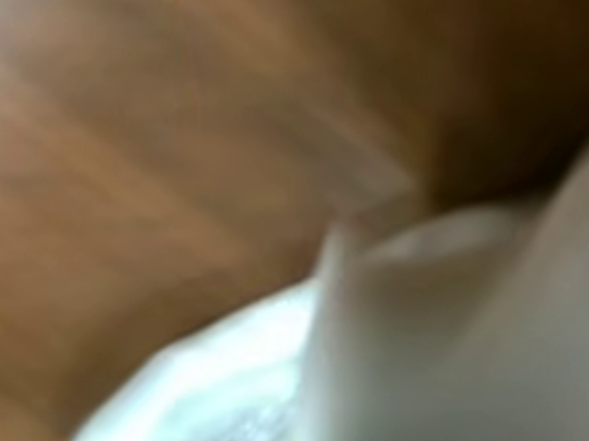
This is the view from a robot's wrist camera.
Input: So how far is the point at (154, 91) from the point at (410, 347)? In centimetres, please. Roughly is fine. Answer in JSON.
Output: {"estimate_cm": 3}
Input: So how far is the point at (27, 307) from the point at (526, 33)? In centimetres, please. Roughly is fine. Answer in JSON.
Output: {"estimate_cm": 6}
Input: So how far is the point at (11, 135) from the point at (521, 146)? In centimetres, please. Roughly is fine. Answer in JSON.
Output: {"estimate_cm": 5}
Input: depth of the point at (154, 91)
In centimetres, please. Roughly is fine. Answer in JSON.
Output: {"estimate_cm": 8}
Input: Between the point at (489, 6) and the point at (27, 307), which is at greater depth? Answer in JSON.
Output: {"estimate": "point at (27, 307)"}
